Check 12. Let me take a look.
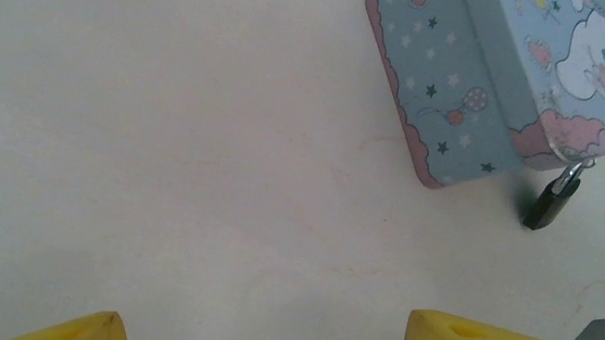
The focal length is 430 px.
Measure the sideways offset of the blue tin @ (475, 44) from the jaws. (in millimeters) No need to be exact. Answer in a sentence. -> In the left-right direction, the blue tin @ (475, 44) is displaced from the claw by 96 millimeters right.
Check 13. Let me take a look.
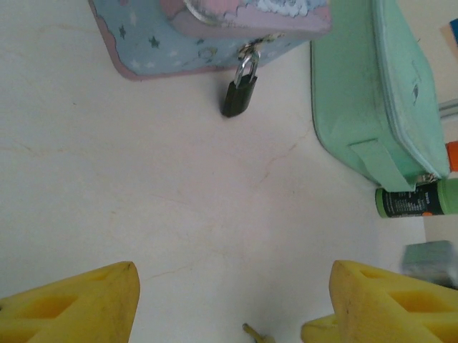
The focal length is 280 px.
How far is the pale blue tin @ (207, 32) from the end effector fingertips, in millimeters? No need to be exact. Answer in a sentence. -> The distance separating the pale blue tin @ (207, 32) from the fingertips is 114 millimeters.
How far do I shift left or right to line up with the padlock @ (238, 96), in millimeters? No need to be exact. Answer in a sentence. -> The TCP must translate sideways to align with the padlock @ (238, 96), by 4 millimeters right.
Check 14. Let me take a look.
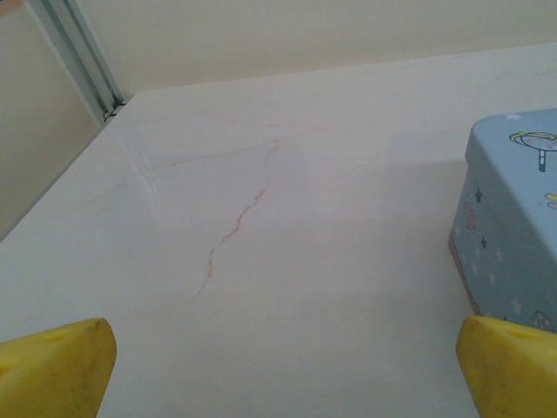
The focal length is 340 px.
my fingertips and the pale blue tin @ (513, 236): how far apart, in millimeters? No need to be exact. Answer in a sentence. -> Measured at the fingertips, my distance to the pale blue tin @ (513, 236) is 90 millimeters.
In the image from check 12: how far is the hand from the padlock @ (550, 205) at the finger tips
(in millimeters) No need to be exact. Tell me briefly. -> Measured from the fingertips, the padlock @ (550, 205) is 234 millimeters away.
